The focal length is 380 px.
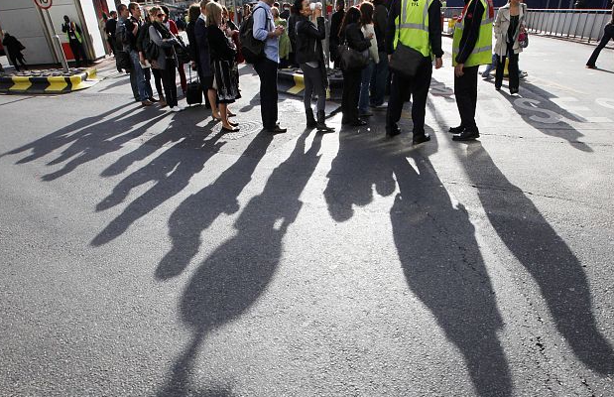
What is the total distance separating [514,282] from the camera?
2734 millimetres

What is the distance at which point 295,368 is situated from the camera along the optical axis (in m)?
2.14

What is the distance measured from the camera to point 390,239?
130 inches

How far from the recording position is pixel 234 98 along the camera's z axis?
21.8ft

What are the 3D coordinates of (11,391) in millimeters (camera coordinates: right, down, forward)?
(-1596, 1042, 2063)

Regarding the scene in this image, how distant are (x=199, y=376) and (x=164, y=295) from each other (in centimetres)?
83

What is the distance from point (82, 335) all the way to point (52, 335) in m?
0.20

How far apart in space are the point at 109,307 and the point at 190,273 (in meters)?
0.59

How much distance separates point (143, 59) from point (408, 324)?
8094 mm

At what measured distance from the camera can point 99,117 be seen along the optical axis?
26.1 ft

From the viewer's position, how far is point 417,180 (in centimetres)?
444

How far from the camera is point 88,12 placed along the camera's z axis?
16161mm

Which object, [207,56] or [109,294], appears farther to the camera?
[207,56]

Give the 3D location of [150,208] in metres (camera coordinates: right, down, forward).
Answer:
(-1.65, 0.11, 4.04)

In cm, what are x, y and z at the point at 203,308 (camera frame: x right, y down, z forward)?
(-70, 75, 261)

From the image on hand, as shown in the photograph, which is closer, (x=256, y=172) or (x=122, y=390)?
(x=122, y=390)

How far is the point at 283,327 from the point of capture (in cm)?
243

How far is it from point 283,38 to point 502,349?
1023 centimetres

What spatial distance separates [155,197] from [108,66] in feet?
46.1

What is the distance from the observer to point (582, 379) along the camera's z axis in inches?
78.8

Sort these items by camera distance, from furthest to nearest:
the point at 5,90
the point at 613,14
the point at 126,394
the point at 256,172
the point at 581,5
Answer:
the point at 581,5 > the point at 5,90 > the point at 613,14 > the point at 256,172 > the point at 126,394

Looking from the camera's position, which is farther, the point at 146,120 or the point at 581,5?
the point at 581,5

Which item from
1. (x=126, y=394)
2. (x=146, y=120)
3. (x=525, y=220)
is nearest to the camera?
(x=126, y=394)
